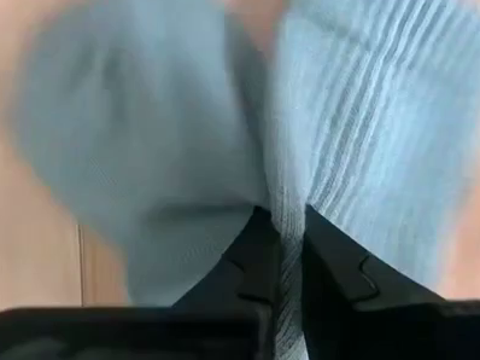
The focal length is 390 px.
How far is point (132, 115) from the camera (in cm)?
11.6
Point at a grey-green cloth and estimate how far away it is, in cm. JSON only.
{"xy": [177, 133], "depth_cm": 11.2}
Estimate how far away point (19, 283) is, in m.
0.131
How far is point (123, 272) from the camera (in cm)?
12.5
